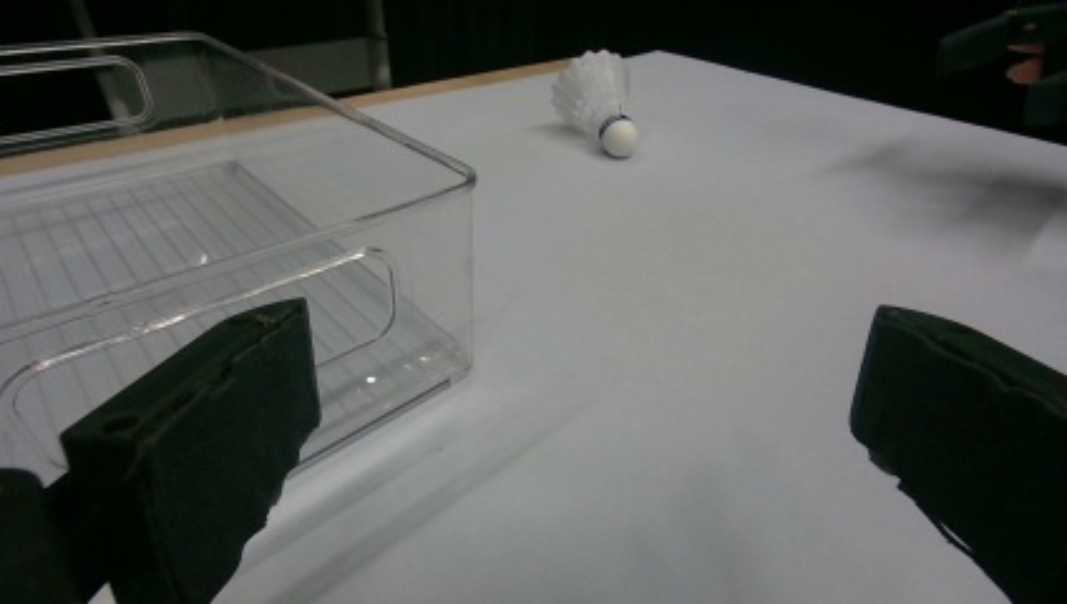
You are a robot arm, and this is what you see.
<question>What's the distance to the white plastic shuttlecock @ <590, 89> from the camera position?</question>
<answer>0.397 m or so.</answer>
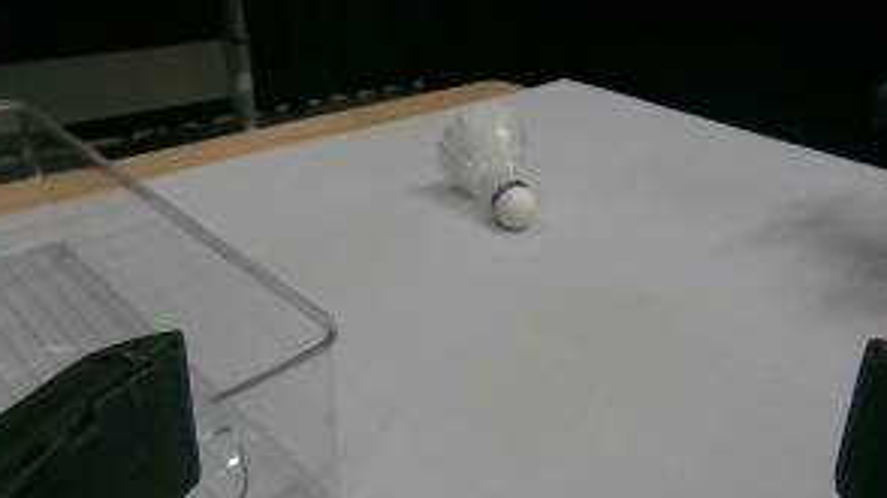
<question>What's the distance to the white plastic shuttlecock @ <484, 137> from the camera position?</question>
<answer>0.411 m or so.</answer>
